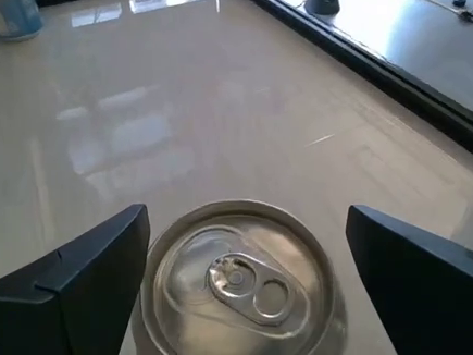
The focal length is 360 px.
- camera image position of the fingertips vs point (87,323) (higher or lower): Higher.
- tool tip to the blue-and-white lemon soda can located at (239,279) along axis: 9 cm.
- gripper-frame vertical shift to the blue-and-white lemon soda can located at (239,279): 9 cm down.
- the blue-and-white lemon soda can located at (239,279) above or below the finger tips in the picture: Below.
